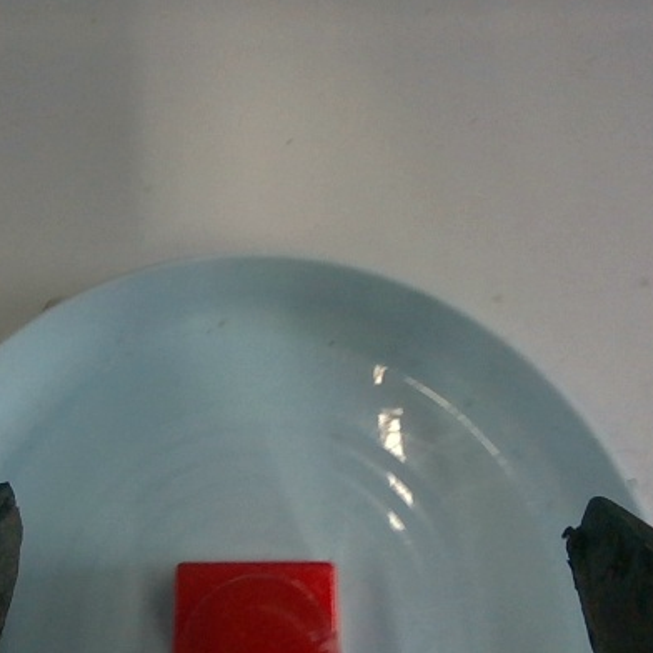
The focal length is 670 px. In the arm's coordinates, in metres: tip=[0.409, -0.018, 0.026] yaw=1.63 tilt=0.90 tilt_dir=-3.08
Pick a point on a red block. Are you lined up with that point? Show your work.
Red block: pixel (257, 652)
Where the gripper would land if lowered vertically: (276, 551)
Error right in the picture ~ -0.005 m
Error up in the picture ~ -0.021 m
Picture right, in the arm's axes = (cos(yaw), sin(yaw)) = (cos(1.63), sin(1.63)) = (-0.059, 0.998)
Picture up, in the arm's axes = (-sin(yaw), cos(yaw)) = (-0.998, -0.059)
Move = error right * picture right + error up * picture up = -0.005 * (-0.059, 0.998) + (-0.021) * (-0.998, -0.059) = (0.021, -0.004) m
Target = tip + move = (0.409, -0.018) + (0.021, -0.004) = (0.430, -0.022) m
Distance to move = sqrt(0.021**2 + (-0.004)**2) = 0.021 m
Lined up (within 0.02 m)? 0.021 >= 0.02, so no
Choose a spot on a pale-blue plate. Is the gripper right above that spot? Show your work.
Pale-blue plate: pixel (242, 380)
Where the gripper would land if lowered vertically: (276, 551)
Error right in the picture ~ -0.009 m
Error up in the picture ~ 0.045 m
Picture right, in the arm's axes = (cos(yaw), sin(yaw)) = (cos(1.63), sin(1.63)) = (-0.059, 0.998)
Picture up, in the arm's axes = (-sin(yaw), cos(yaw)) = (-0.998, -0.059)
Move = error right * picture right + error up * picture up = -0.009 * (-0.059, 0.998) + 0.045 * (-0.998, -0.059) = (-0.044, -0.012) m
Target = tip + move = (0.409, -0.018) + (-0.044, -0.012) = (0.365, -0.030) m
Distance to move = sqrt((-0.044)**2 + (-0.012)**2) = 0.046 m
Lined up (within 0.02 m)? 0.046 >= 0.02, so no
